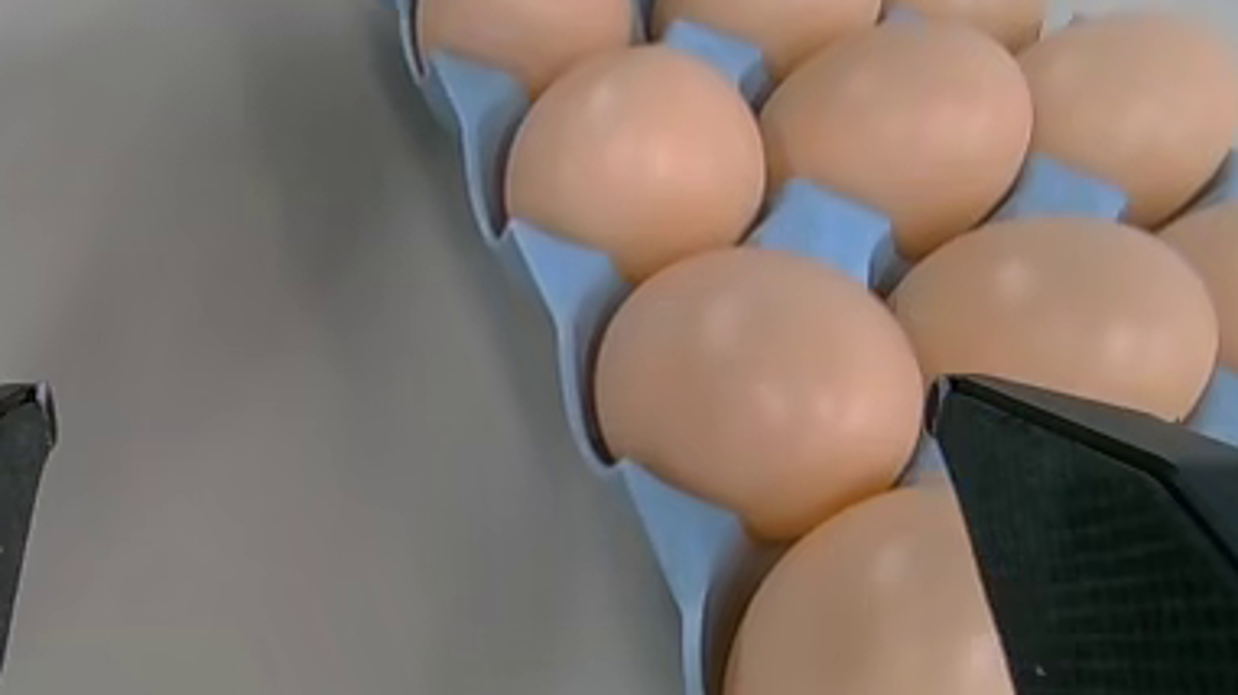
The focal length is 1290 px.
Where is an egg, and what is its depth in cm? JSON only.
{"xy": [758, 384], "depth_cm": 16.1}
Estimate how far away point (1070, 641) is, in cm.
8.3
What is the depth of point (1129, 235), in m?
0.18
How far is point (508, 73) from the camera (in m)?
0.22
